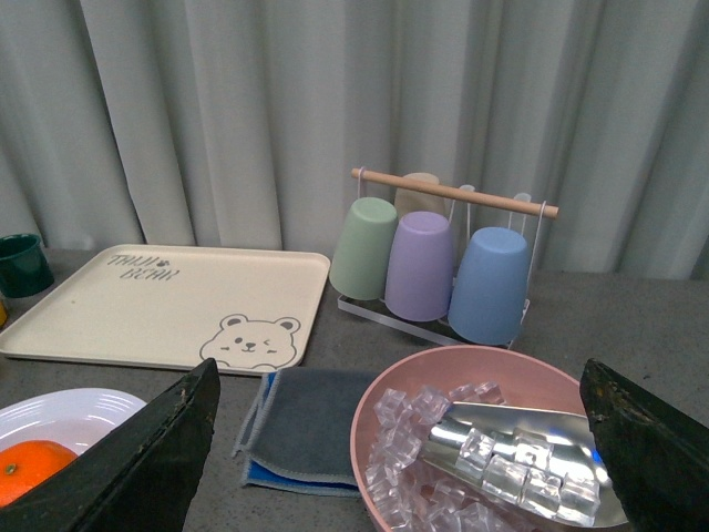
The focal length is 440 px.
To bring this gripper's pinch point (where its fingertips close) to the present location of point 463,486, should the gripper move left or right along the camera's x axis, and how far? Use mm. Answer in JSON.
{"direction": "right", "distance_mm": 70}

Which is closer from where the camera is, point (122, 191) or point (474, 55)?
point (474, 55)

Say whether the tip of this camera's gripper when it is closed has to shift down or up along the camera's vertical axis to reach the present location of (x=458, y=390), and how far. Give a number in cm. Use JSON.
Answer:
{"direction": "down", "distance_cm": 8.1}

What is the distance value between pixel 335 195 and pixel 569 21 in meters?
0.37

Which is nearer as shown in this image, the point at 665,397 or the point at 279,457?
the point at 279,457

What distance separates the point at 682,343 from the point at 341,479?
467mm

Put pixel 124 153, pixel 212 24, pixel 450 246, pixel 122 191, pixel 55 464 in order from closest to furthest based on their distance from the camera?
pixel 55 464 < pixel 450 246 < pixel 212 24 < pixel 124 153 < pixel 122 191

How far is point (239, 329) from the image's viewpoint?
1.867ft

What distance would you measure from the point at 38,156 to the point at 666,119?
3.013ft

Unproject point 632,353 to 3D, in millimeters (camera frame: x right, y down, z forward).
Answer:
(337, 99, 532)

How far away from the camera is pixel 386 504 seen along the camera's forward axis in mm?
302

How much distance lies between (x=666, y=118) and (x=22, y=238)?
3.071 ft

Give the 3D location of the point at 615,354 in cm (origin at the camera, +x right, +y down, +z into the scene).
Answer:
(31.5, 10.0, 53.0)

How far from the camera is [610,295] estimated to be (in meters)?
0.64

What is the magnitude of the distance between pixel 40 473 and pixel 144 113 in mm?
465

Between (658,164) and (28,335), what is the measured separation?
89.9cm

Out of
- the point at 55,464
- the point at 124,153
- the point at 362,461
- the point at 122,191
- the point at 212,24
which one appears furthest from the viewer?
the point at 122,191

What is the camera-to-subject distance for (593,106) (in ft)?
2.02

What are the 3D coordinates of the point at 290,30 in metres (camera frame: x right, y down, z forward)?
(-0.082, -0.308, 0.560)

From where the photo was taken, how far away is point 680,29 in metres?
0.52

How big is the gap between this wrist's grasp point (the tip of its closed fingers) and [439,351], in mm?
297

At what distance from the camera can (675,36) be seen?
523 millimetres

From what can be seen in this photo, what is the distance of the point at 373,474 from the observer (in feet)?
1.03

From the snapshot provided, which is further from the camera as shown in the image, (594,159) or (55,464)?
(594,159)

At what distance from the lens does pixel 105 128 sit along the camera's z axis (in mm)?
640

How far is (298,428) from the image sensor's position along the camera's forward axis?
418 mm

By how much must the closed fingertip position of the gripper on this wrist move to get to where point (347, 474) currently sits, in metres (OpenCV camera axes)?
(-0.014, 0.148, 0.268)
